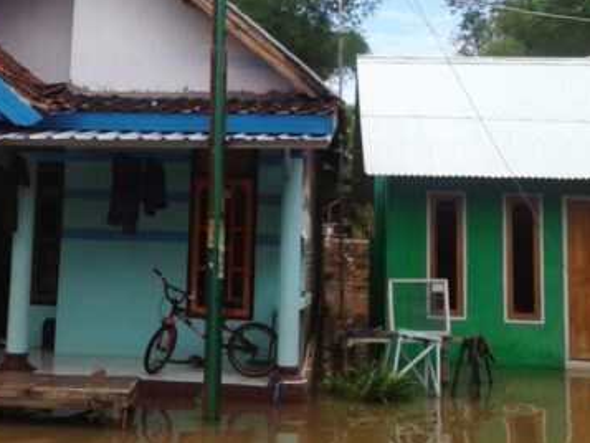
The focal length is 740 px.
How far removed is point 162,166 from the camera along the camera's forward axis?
8593 millimetres

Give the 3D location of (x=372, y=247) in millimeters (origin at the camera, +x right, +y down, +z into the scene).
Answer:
(1503, 499, 14637)

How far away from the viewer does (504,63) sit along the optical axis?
13519mm

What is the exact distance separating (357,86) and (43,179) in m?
5.87

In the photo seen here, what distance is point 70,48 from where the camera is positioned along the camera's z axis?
9440mm

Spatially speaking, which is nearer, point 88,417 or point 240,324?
point 88,417

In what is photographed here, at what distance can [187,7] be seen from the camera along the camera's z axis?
30.0ft

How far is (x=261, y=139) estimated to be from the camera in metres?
7.04

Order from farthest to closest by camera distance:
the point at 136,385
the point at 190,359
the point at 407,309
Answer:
the point at 407,309 → the point at 190,359 → the point at 136,385

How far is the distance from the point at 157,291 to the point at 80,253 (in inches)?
41.2

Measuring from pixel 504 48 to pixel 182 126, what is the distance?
23.2 m

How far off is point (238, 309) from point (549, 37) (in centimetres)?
2392

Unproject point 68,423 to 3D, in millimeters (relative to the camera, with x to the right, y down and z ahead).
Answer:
(-2020, 1807, 6474)

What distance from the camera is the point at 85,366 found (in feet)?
26.5

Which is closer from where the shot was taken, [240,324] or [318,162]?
[240,324]

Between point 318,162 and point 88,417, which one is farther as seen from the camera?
point 318,162

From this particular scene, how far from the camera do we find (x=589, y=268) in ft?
35.5

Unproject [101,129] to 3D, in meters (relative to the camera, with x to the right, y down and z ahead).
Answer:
(-2.05, -0.97, 7.71)

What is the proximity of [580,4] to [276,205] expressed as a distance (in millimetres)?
16658

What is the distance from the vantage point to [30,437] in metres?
6.01

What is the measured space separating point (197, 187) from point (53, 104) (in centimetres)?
192

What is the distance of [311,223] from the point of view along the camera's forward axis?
457 inches

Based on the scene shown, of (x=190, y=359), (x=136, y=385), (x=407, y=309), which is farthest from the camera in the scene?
(x=407, y=309)
